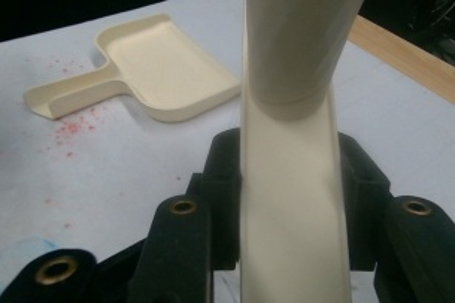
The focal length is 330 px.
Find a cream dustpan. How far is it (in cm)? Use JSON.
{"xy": [158, 69], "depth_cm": 35.1}
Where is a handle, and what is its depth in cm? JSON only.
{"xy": [63, 97], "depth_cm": 28.7}
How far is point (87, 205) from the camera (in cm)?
24.0
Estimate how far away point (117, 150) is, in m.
0.276
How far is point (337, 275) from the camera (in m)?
0.074
